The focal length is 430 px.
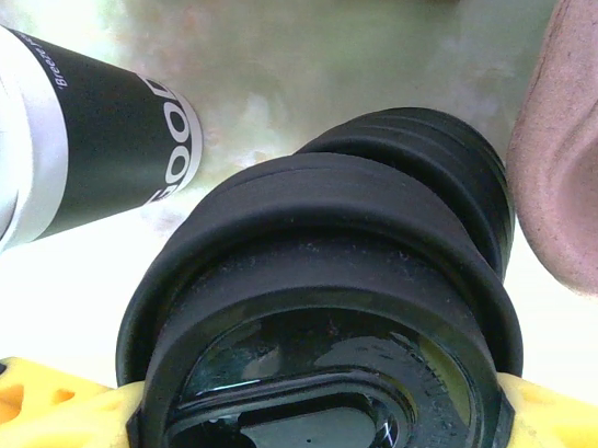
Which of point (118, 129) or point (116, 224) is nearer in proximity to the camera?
point (118, 129)

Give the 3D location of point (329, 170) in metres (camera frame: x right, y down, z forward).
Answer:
(0.007, -0.012, 0.093)

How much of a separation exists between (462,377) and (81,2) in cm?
26.8

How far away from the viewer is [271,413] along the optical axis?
0.08 metres

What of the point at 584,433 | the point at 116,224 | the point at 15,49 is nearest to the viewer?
the point at 584,433

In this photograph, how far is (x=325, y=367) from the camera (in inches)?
3.03

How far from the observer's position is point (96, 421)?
74 millimetres

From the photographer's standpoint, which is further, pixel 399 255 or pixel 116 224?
pixel 116 224

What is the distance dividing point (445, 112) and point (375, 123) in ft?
0.19

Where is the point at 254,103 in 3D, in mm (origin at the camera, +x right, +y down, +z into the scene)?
(-22, -60, 215)

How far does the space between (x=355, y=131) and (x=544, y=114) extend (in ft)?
0.17

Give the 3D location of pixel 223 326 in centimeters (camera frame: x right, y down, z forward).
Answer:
(-1.2, 1.7, 7.1)

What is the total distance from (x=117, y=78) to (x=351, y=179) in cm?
14.5

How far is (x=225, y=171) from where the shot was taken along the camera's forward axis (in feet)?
0.77

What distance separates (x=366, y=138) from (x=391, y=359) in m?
0.07

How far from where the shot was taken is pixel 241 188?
0.09m

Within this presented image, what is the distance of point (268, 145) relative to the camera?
0.717 ft

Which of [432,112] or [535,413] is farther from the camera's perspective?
[432,112]

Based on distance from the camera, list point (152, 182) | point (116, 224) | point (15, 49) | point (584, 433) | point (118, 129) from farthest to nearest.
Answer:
point (116, 224) → point (152, 182) → point (118, 129) → point (15, 49) → point (584, 433)

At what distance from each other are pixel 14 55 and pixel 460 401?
0.547ft

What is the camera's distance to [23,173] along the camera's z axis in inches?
5.18

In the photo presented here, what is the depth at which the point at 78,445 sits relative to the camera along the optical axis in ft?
0.23

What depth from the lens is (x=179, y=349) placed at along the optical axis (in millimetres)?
72
